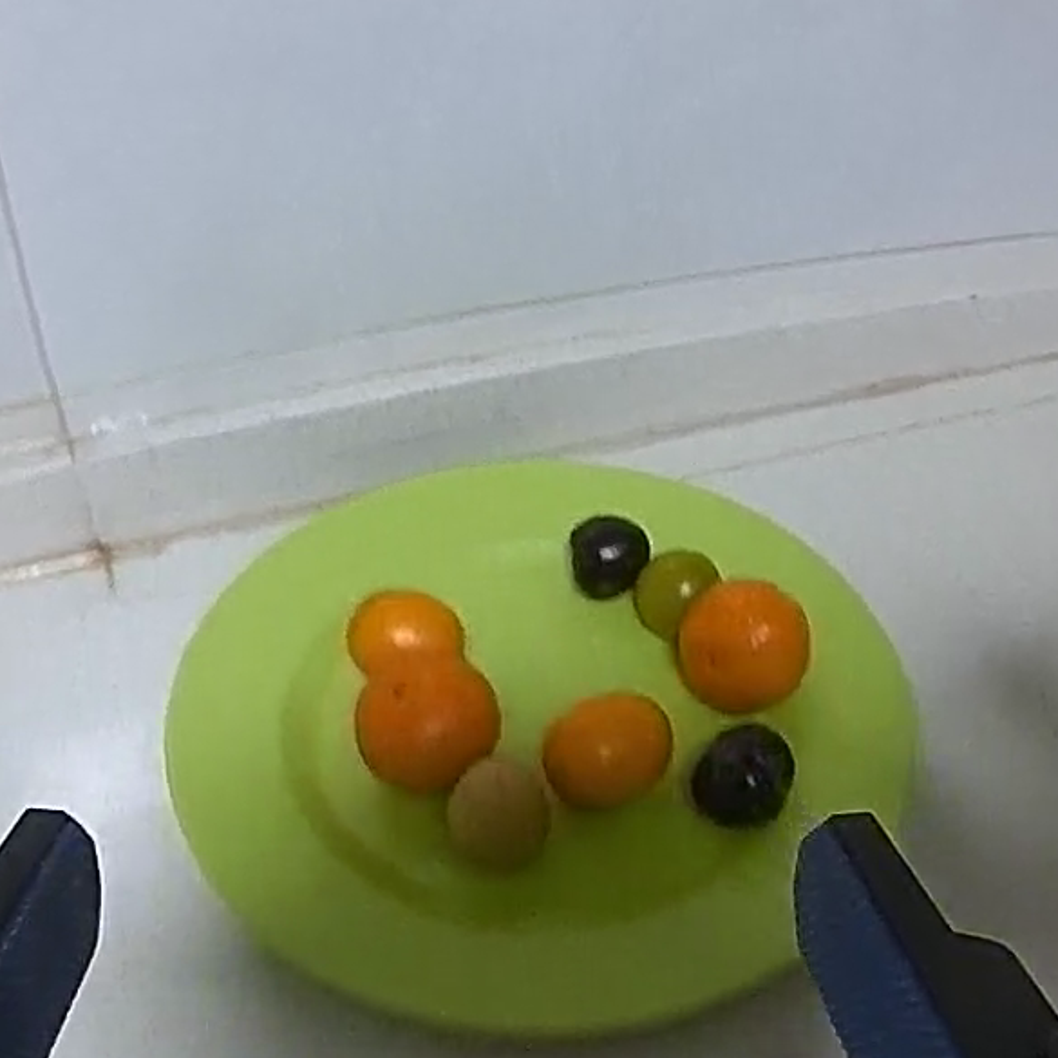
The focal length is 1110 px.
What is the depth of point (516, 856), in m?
0.284
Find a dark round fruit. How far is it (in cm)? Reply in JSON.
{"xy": [746, 764], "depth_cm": 28.6}
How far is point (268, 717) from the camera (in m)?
0.328
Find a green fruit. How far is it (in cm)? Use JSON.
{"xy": [675, 576], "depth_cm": 34.8}
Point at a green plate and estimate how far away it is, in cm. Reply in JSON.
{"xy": [644, 910], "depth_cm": 27.8}
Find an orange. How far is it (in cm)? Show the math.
Position in the image: (746, 642)
Endpoints: (677, 646), (809, 646)
Span in the image = 809 - 677 = 132 px
True span ≈ 3.9 cm
Distance from the camera = focal length · true span / span in the image = 1110 · 3.9 / 132 = 32.8 cm
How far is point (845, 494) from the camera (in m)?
0.422
